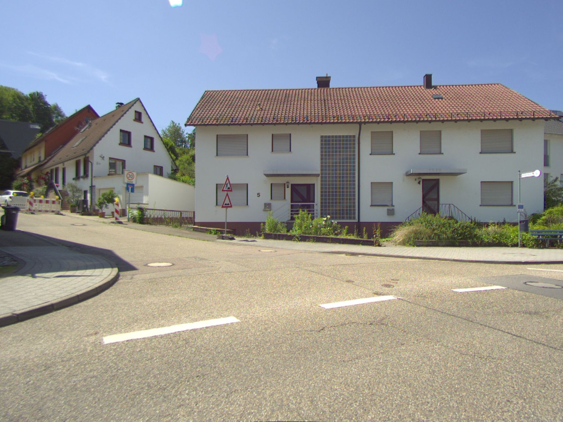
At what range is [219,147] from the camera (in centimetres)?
2006

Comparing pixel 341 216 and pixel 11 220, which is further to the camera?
pixel 341 216

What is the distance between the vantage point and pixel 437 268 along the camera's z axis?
917cm

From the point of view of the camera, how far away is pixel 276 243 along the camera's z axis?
15.1 metres

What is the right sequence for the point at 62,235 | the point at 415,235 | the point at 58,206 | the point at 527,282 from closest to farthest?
the point at 527,282, the point at 62,235, the point at 415,235, the point at 58,206

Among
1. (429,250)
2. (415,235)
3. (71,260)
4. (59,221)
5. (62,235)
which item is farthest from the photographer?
(59,221)

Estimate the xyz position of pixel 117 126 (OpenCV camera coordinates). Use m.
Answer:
(-13.90, -6.88, 29.82)

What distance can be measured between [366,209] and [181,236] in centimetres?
1002

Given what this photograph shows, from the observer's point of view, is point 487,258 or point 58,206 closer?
point 487,258

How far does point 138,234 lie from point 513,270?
47.1 feet

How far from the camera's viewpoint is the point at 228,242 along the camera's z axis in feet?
49.3

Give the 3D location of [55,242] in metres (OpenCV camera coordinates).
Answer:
(-7.78, 1.03, 12.08)

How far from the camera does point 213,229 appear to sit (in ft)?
61.6

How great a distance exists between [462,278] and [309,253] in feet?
17.4

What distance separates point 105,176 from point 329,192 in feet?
58.8

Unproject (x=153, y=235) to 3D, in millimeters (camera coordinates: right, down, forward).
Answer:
(-5773, 1062, 15842)

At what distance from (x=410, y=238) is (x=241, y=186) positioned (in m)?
9.62

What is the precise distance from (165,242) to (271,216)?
6026 millimetres

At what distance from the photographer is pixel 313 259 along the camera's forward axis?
10.3 metres

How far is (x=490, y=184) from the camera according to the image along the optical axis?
1893 centimetres

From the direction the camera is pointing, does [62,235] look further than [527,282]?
Yes

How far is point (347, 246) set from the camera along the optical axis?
46.0 ft

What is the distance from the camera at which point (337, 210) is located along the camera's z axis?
19554 mm
